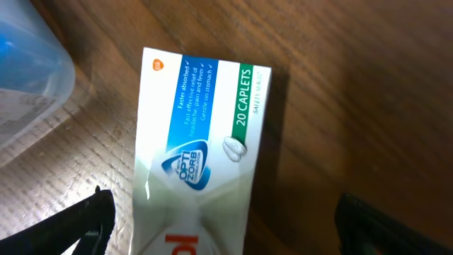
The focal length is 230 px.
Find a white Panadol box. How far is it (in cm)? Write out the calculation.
Position in the image: (203, 94)
Endpoints: (135, 150), (254, 168)
Apparent size = sqrt((254 - 135)^2 + (168 - 150)^2) = 120 px
Real size: about 4.4 cm
Distance from the camera = focal length * real size / apparent size = 230 * 4.4 / 120 = 8.4 cm
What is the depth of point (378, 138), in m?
0.117
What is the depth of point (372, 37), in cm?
12.0
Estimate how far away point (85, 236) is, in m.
0.082
